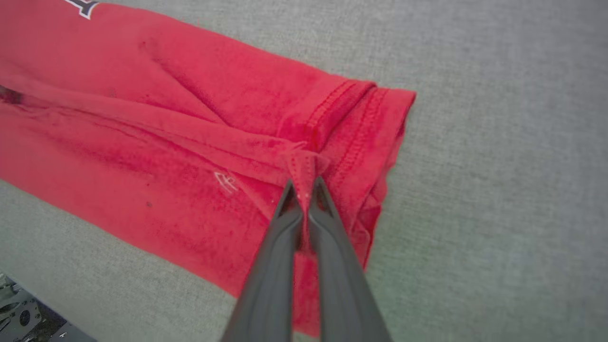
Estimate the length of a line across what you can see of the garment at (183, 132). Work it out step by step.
True span ≈ 14.2 cm
Opposite edges: (147, 251), (214, 33)
Span in the image = √((214 − 147)² + (251 − 33)²) = 228 px
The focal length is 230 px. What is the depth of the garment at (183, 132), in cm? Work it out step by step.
Depth = focal length × true span ÷ span in the image = 230 × 14.2 ÷ 228 = 14.3 cm
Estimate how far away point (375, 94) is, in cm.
12.4
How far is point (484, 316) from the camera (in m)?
0.10
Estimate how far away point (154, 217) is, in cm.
13.8
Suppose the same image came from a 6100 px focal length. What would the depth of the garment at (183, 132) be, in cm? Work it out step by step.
Depth = focal length × true span ÷ span in the image = 6100 × 14.2 ÷ 228 = 379.9 cm
